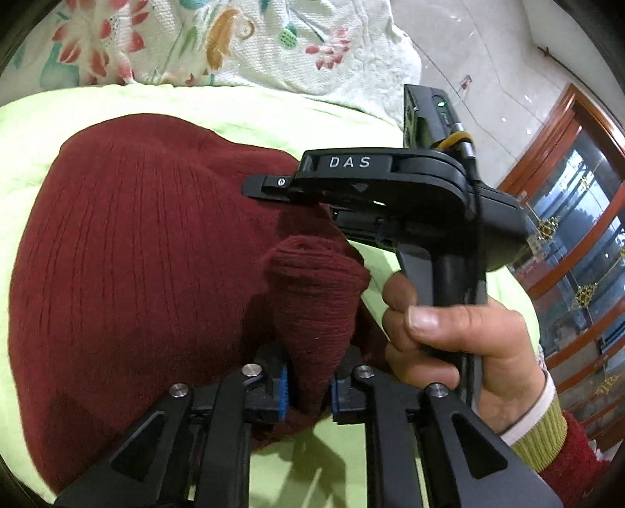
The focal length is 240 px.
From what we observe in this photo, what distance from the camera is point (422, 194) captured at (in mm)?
90

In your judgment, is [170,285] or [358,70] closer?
[170,285]

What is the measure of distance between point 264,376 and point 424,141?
14.5cm

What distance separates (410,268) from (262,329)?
3.16 inches

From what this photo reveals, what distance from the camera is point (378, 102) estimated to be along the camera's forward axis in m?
0.57

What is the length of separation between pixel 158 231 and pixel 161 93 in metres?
0.31

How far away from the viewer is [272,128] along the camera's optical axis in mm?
299

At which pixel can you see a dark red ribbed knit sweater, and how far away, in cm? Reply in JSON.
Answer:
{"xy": [129, 250], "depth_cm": 9.3}

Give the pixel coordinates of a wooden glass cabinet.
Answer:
(578, 219)

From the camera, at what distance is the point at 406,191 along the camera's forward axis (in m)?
0.09

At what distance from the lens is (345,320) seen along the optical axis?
0.08m

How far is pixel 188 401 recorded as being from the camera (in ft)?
0.20

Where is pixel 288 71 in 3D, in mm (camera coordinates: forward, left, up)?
(379, 38, 392)

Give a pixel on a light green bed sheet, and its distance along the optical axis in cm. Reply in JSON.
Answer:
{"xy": [234, 105], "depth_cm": 29.5}

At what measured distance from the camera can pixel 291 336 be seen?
84 mm

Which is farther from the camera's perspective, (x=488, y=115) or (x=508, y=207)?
(x=488, y=115)

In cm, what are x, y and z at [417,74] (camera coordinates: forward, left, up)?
(55.9, -36.2, 62.8)

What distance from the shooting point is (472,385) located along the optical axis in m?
0.09

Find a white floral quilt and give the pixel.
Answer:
(242,43)

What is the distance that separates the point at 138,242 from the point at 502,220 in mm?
172

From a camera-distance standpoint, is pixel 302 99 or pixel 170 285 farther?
pixel 302 99
